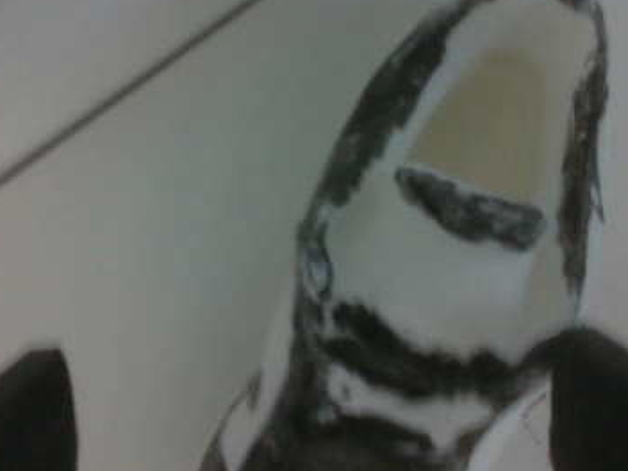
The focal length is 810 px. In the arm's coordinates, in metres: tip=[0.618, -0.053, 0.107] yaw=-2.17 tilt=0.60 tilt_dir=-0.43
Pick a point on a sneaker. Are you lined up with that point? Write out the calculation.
Sneaker: at (448, 234)
Going straight down, the gripper lands at: (331, 393)
Offset right in the picture ~ 0.021 m
Offset up in the picture ~ 0.024 m
Picture right, in the arm's axes = (cos(yaw), sin(yaw)) = (cos(-2.17), sin(-2.17)) = (-0.564, -0.826)
Picture up, in the arm's axes = (-sin(yaw), cos(yaw)) = (0.826, -0.564)
Move = offset right * picture right + offset up * picture up = 0.021 * (-0.564, -0.826) + 0.024 * (0.826, -0.564) = (0.008, -0.031) m
Target = tip + move = (0.618, -0.053) + (0.008, -0.031) = (0.626, -0.084) m
Length of the move = sqrt(0.008**2 + (-0.031)**2) = 0.032 m
Lined up (within 0.02 m)? 0.032 >= 0.02, so no
